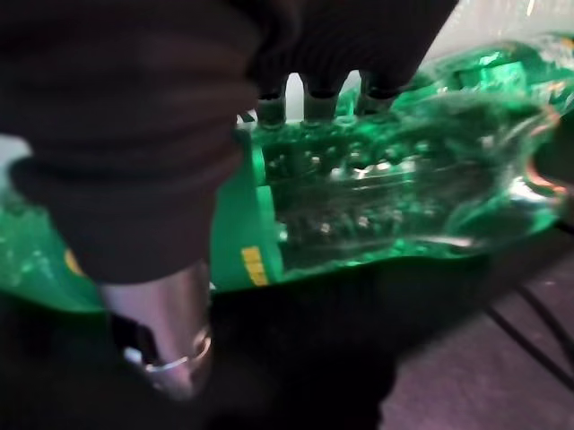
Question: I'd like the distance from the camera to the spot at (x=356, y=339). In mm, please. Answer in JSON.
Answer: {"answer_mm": 115}

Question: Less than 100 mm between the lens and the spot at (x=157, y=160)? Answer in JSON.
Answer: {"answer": true}

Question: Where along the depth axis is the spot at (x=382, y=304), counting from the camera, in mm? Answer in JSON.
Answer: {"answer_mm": 122}

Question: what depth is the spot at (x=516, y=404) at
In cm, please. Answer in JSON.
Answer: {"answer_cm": 9.7}

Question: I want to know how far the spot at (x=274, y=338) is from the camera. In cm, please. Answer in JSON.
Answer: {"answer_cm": 11.8}

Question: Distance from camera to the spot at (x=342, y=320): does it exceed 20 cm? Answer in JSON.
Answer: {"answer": false}

